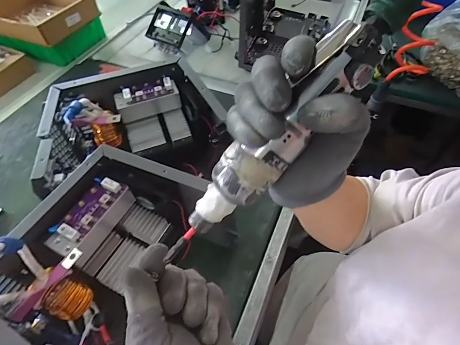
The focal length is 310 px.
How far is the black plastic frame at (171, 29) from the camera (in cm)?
76.3
